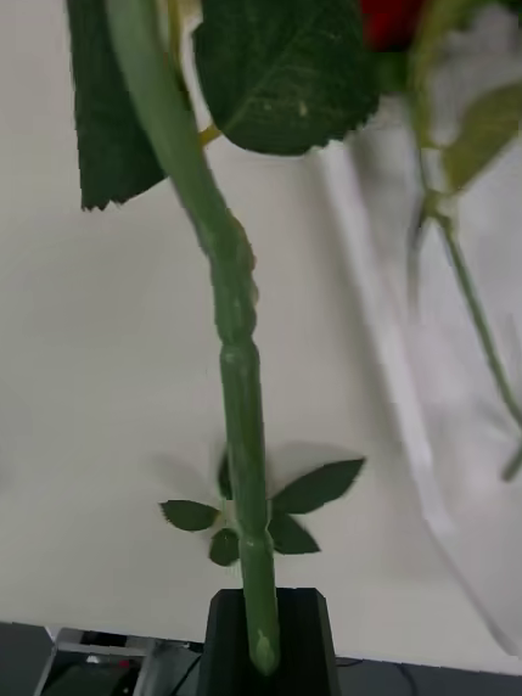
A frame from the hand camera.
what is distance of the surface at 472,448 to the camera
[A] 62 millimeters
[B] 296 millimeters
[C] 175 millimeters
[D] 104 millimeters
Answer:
B
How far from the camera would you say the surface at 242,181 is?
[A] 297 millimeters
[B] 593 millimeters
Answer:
A
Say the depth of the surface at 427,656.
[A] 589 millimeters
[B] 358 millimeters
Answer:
B
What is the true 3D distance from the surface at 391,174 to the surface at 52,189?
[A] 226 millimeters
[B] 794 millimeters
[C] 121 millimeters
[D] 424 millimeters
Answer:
A
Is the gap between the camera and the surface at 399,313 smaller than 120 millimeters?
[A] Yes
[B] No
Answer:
B
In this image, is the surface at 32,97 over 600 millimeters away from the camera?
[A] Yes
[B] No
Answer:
B
